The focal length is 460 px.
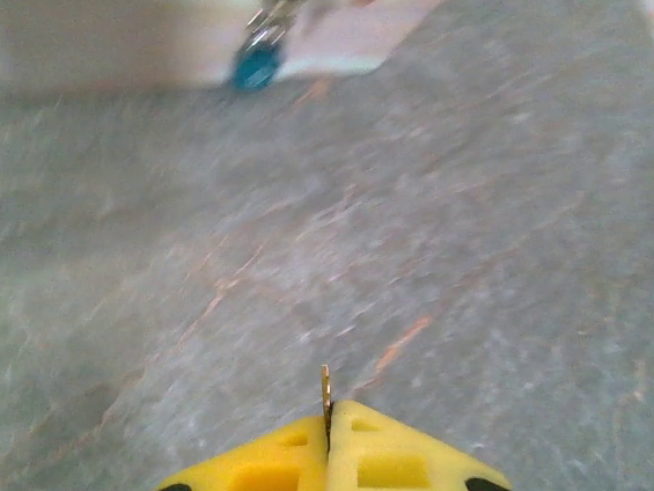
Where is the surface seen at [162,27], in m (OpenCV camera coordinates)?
(-0.072, -0.096, 0.201)

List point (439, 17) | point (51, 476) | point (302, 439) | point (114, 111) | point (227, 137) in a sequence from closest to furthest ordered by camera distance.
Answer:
point (302, 439) → point (51, 476) → point (114, 111) → point (227, 137) → point (439, 17)

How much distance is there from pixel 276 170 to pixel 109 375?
5.55 inches

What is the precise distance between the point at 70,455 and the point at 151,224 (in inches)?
4.26

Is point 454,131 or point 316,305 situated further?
point 454,131

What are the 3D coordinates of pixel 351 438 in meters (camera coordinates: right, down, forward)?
(0.004, 0.033, 0.076)

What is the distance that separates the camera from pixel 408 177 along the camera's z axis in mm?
319

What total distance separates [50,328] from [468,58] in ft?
1.21

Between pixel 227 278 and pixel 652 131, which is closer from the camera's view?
pixel 227 278

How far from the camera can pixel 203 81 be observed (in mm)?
259

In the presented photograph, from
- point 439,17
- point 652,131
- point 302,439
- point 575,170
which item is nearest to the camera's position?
point 302,439

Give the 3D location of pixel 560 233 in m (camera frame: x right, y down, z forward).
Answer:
(0.198, -0.010, 0.386)

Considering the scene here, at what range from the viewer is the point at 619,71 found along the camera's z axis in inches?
20.78

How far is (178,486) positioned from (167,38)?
0.20 metres

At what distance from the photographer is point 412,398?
270 mm

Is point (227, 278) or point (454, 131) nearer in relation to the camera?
point (227, 278)

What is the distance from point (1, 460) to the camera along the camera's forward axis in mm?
173

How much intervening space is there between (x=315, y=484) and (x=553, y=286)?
350 millimetres

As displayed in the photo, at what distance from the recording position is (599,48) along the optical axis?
20.38 inches

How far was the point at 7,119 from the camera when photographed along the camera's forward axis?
8.21 inches

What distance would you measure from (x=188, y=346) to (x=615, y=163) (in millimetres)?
455

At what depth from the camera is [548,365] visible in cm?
33.4

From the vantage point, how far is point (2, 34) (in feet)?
0.58
